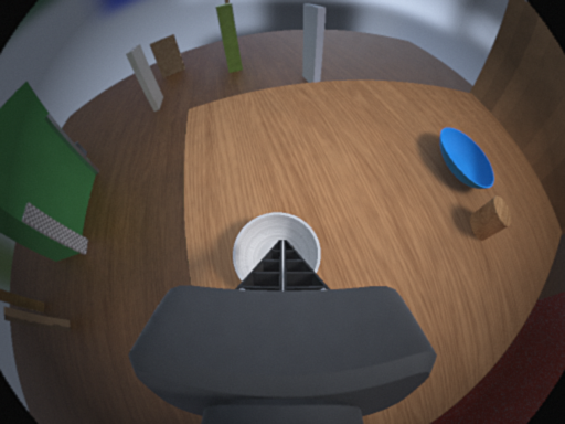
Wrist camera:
(1) Which is closest to the camera between the bowl at x=267, y=235 and pixel x=321, y=101?
Solution: the bowl at x=267, y=235
(2) Which is closest to the camera between pixel x=273, y=85 and pixel x=441, y=175?
Solution: pixel x=441, y=175
(3) Which is closest to the camera between pixel x=386, y=207 and pixel x=70, y=272?
Solution: pixel x=386, y=207
(4) Give the depth of the cylinder at x=490, y=219 relative to the camera. Measure in cm. Round it.
Solution: 19 cm
(5) Pixel x=329, y=261 is how far from the camera (cm)? Round it.
Solution: 23 cm
(6) What's the z-distance of pixel x=435, y=289 from the camera (cm)? Round it.
Solution: 21 cm
